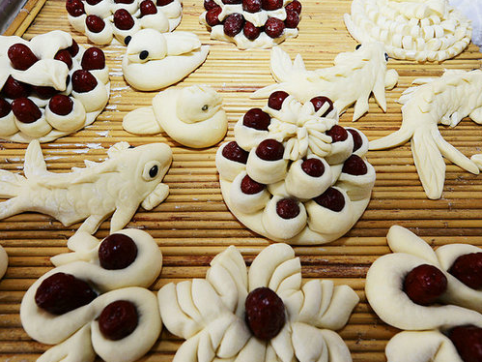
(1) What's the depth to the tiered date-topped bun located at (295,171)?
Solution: 339 mm
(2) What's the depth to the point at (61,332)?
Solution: 305 mm
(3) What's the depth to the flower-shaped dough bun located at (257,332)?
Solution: 298 mm
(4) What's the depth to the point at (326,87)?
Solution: 456 mm
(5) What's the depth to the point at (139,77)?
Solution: 475 mm
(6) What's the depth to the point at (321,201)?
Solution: 356 mm
